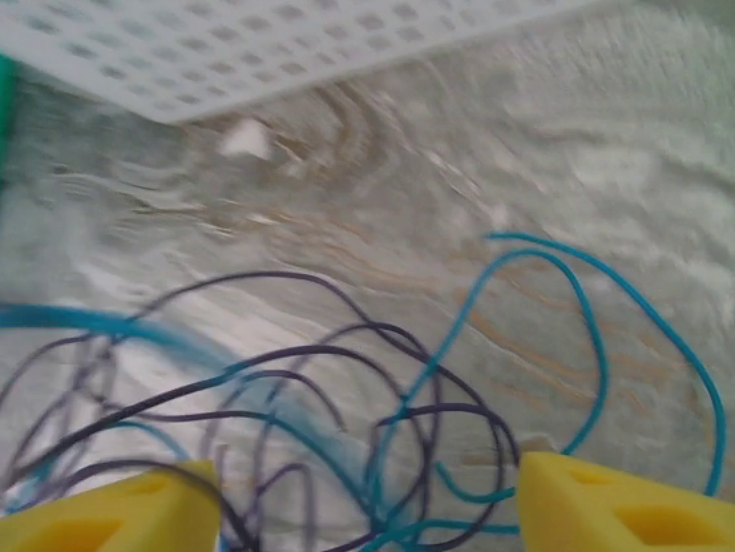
**Between the white perforated plastic basket located at (334, 32) and the marbled desk located at (374, 218), how far is it in centimeters? Roughly is fine.**
6

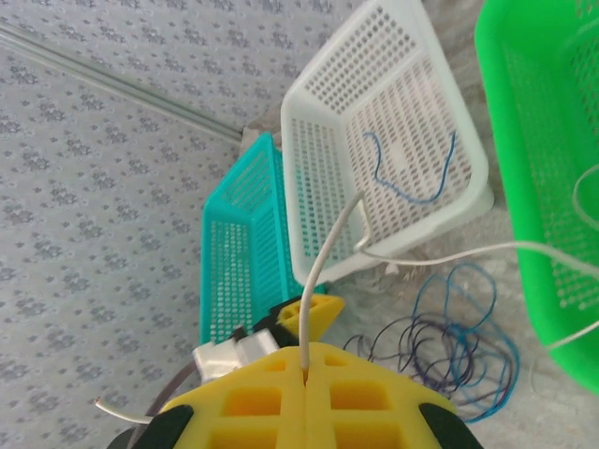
**Between the spot at pixel (125, 395) and the spot at pixel (63, 186), how far is it in centimeters? Roughly is fine.**
47

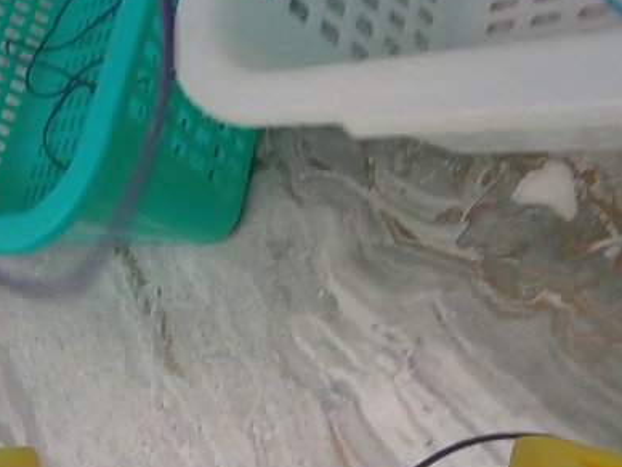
**Between the spot at pixel (77, 81) and the spot at pixel (305, 377), how far is it in centimeters? Roughly is fine.**
25

